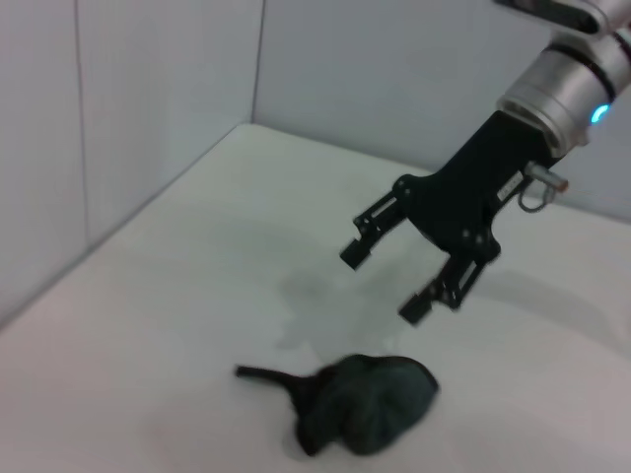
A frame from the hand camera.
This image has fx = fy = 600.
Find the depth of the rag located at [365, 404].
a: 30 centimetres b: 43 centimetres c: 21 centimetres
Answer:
b
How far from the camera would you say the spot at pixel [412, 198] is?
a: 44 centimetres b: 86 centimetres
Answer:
a
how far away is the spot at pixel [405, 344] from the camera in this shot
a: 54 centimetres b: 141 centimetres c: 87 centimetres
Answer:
a
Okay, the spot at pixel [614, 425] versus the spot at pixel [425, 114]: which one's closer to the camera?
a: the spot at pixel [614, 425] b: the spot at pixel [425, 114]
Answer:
a
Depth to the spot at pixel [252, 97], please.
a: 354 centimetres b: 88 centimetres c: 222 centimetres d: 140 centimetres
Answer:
b
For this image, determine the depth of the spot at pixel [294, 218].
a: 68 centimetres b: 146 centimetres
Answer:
a
